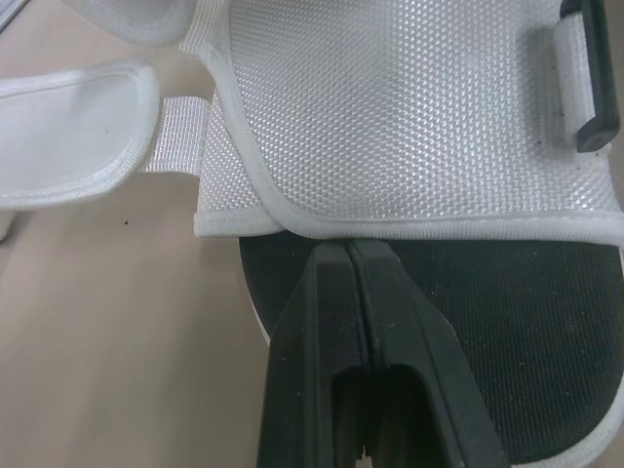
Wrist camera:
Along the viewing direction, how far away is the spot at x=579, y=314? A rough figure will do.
8 centimetres.

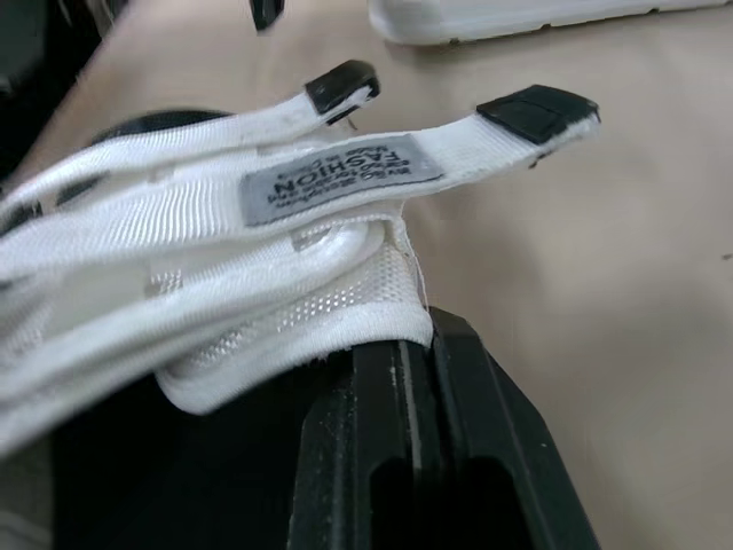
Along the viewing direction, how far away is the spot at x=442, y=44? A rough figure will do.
22 centimetres.

